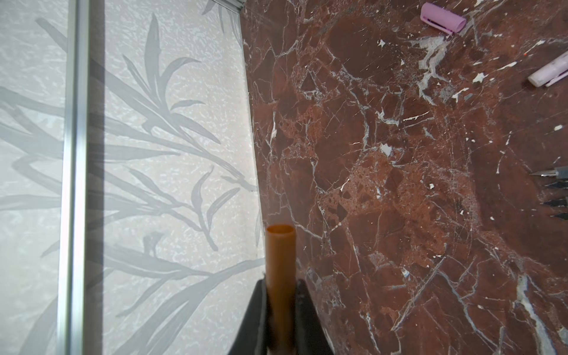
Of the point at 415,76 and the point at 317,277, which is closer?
the point at 415,76

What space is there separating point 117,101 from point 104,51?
11.3 centimetres

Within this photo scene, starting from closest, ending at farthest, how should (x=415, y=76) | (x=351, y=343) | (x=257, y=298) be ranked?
(x=257, y=298) < (x=415, y=76) < (x=351, y=343)

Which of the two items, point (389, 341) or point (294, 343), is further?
point (389, 341)

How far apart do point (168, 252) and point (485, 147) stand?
578 millimetres

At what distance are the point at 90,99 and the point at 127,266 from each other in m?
0.339

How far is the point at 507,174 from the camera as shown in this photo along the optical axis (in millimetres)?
215

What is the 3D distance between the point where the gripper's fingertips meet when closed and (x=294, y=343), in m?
0.019

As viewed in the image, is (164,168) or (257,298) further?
(164,168)

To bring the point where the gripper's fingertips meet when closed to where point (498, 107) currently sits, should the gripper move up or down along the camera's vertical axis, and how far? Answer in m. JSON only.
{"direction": "up", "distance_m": 0.123}

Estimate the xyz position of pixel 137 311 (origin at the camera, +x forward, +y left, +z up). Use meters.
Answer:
(0.404, 0.296, -0.256)

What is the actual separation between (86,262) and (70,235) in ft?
0.212

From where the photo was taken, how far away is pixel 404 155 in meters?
0.292

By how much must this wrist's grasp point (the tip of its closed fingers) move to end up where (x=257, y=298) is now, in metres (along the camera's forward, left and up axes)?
(-0.016, 0.009, 0.006)

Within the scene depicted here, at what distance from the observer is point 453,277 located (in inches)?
9.85

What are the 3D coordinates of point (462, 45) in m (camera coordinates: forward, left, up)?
(0.243, -0.219, 0.150)

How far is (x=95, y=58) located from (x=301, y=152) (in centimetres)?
49.8

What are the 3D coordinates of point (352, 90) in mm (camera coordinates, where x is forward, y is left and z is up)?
(354, -124, 143)

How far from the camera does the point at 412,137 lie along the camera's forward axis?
28.3 centimetres

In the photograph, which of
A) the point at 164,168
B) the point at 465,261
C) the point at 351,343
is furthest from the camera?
the point at 164,168

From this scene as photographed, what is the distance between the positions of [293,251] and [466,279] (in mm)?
284

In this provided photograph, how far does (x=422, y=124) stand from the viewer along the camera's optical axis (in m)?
0.274

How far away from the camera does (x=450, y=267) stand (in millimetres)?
253

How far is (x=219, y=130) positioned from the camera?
23.36 inches

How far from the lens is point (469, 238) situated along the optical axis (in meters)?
0.239

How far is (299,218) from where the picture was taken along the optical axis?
0.459 meters

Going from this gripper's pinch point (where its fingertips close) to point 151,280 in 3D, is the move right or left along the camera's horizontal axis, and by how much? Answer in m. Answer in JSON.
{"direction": "left", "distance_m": 0.283}
